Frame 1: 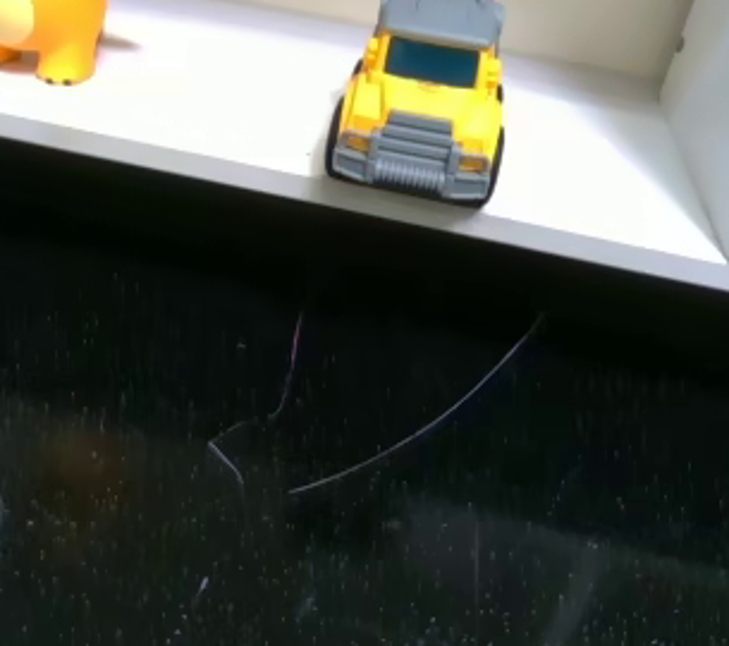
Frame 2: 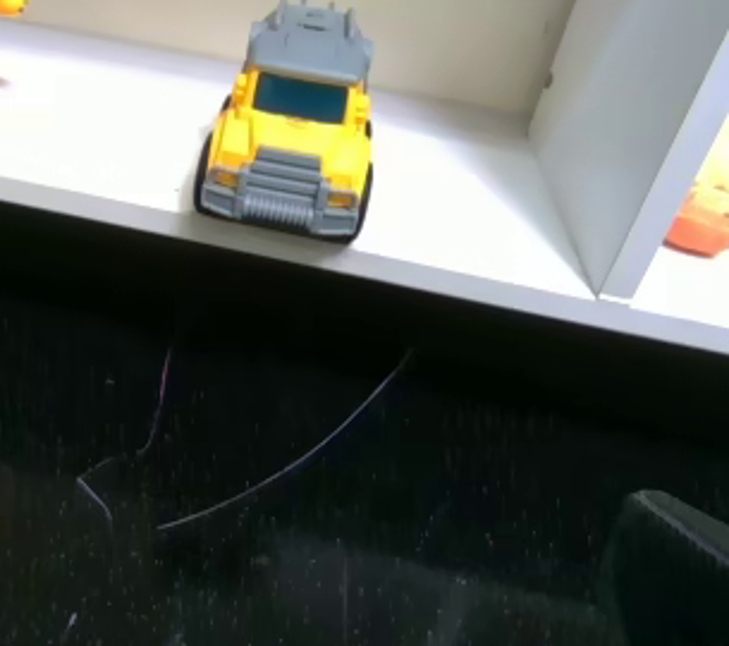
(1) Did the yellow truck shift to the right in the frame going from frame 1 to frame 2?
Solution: no
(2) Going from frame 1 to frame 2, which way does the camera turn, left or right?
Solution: right
